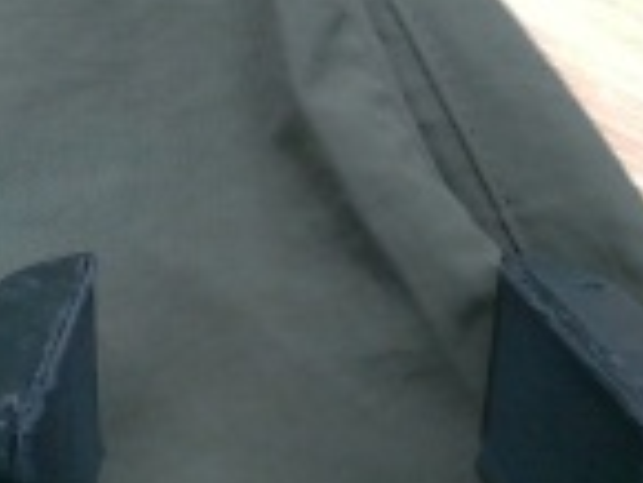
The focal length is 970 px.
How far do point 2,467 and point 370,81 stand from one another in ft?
0.293

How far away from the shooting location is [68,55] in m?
0.146

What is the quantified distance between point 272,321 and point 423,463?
0.025 metres

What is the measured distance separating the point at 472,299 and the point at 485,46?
0.165ft

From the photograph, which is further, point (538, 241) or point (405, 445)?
point (538, 241)

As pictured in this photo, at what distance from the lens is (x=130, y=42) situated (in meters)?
0.149

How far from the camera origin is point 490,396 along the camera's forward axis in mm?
103

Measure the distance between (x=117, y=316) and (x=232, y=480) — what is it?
0.026 metres

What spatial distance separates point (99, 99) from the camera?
14.1cm

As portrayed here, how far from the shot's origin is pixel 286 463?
4.16 inches

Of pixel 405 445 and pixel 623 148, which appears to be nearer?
pixel 405 445

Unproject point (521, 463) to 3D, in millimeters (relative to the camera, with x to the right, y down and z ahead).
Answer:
(19, 21, 95)

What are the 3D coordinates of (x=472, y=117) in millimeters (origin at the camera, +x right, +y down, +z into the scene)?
(21, -18, 142)

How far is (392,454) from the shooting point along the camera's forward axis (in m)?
0.108

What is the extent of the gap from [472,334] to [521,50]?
0.178 ft

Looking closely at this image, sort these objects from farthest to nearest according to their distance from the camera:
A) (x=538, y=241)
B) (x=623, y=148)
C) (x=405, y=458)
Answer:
(x=623, y=148), (x=538, y=241), (x=405, y=458)

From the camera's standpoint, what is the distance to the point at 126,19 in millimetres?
151

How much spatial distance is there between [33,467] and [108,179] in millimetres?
68

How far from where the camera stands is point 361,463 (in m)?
0.106

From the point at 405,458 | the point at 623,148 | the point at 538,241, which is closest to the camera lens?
the point at 405,458

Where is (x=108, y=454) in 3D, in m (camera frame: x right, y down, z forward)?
(-0.024, 0.024, 0.105)

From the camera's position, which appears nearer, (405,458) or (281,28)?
(405,458)

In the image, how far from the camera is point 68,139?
136 mm
